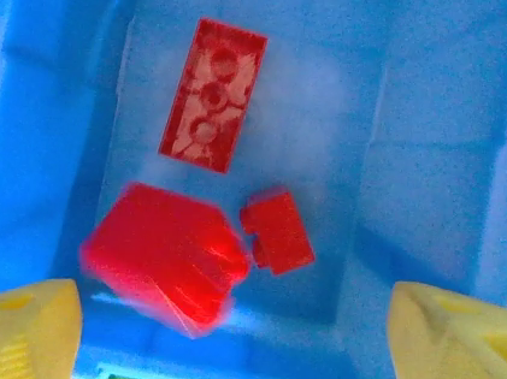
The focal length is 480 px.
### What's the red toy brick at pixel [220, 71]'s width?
30 millimeters

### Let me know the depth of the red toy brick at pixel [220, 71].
202 millimeters

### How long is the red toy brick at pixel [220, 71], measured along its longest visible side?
60 millimeters

